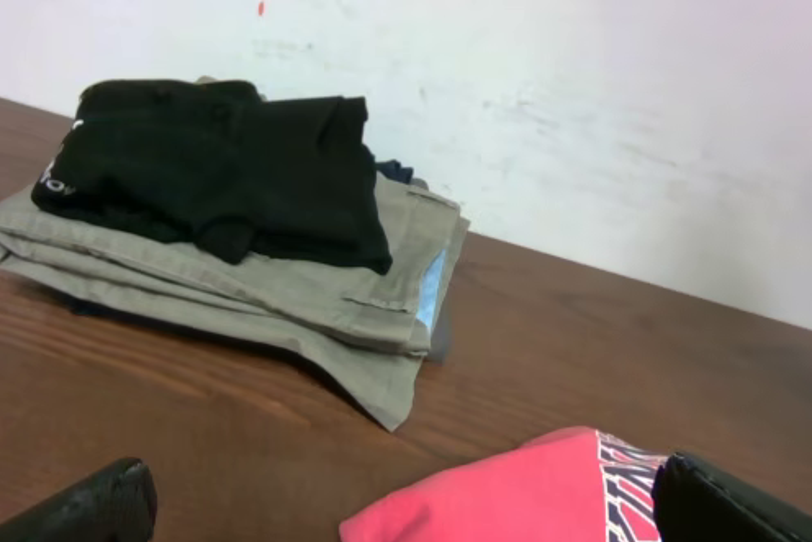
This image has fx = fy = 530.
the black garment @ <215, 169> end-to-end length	0.206 m
